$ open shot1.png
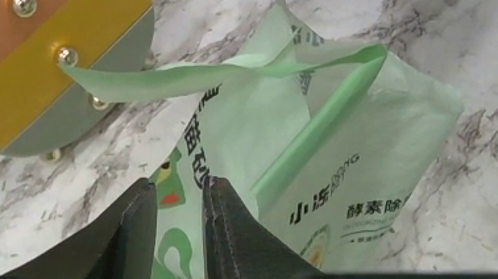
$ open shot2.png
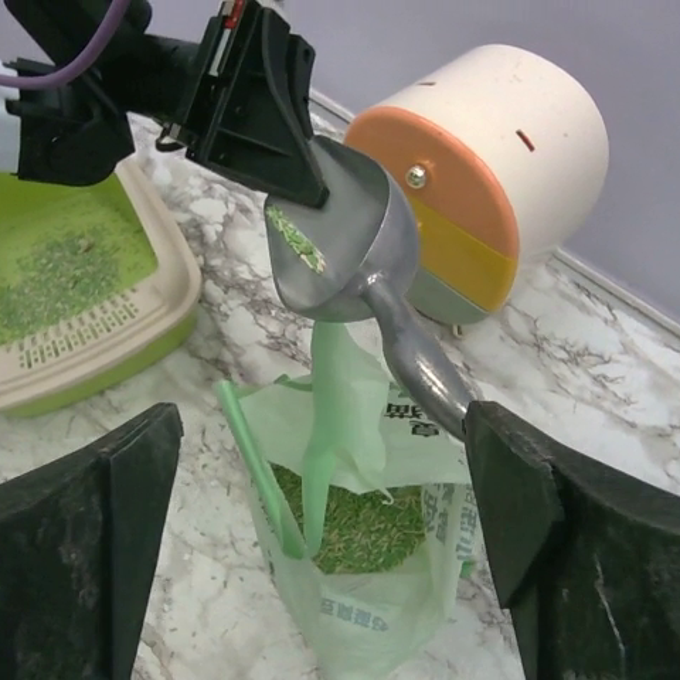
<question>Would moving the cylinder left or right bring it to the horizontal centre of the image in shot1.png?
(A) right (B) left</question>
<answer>(A) right</answer>
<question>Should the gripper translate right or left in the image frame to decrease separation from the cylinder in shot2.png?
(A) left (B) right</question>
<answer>(B) right</answer>
